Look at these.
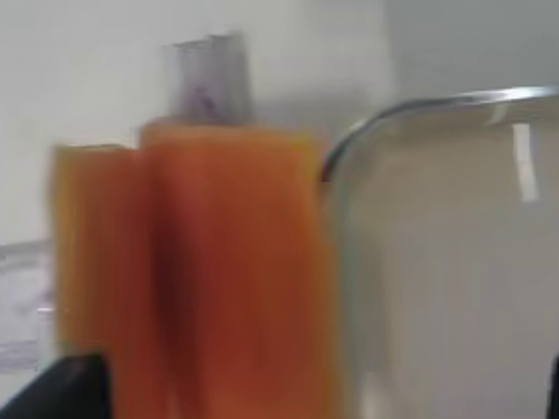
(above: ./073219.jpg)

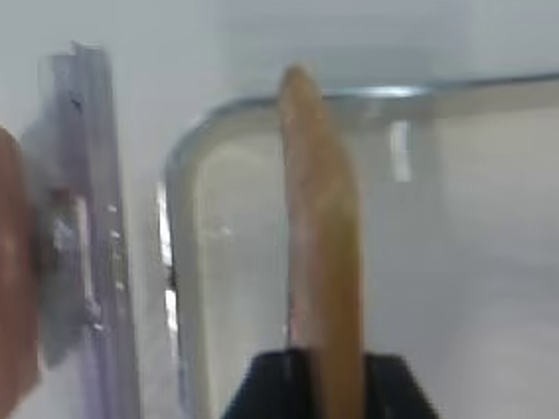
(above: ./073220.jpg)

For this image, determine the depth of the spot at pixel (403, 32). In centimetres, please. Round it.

33

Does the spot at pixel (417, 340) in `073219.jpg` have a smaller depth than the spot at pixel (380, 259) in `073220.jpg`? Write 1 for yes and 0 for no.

1

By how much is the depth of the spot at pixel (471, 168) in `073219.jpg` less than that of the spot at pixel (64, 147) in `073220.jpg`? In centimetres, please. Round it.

5

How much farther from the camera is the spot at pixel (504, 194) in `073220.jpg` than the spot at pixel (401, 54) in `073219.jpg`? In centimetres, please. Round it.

7

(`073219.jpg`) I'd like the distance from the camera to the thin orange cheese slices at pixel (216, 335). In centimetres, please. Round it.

22

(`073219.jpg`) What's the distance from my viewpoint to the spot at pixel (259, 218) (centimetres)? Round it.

20

